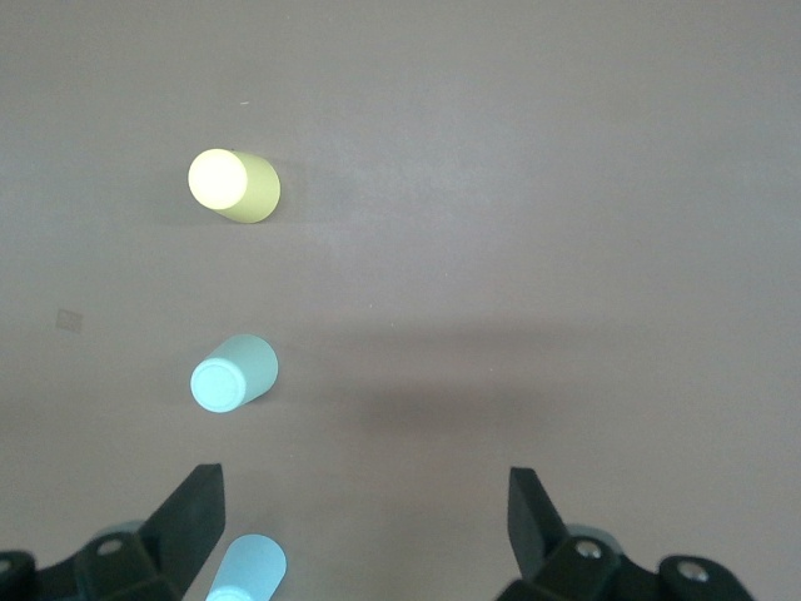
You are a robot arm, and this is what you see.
gripper pushed 42 cm where it points... still short of the yellow cup at pixel 232,182? Yes or no? No.
gripper pushed 20 cm where it points... still short of the light blue cup at pixel 240,369? Yes or no? Yes.
Where do I need to move, side to side and up and down, to be pointing at the yellow cup at pixel 232,182? A rough figure will do. Left: 15 cm, up: 14 cm.
teleop check: sideways distance from claw to the light blue cup at pixel 240,369? A rough figure will do. Left: 15 cm.
